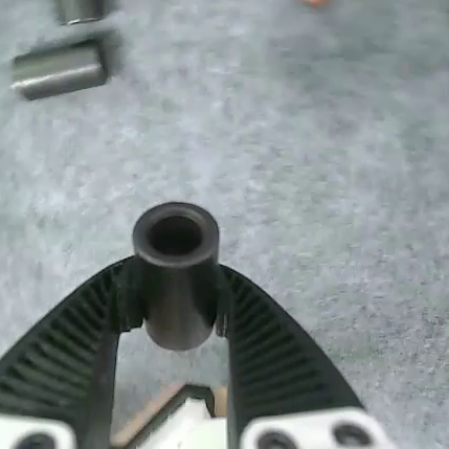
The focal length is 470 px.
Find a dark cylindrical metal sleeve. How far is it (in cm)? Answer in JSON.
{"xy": [73, 67], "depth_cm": 18.2}
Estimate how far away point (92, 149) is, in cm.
20.9
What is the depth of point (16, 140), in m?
0.208
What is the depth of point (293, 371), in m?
0.090
